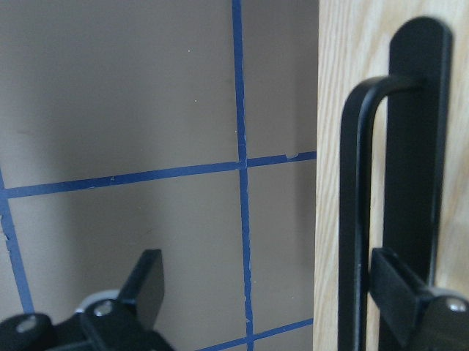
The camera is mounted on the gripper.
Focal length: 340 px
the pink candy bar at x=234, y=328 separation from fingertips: Not in the image.
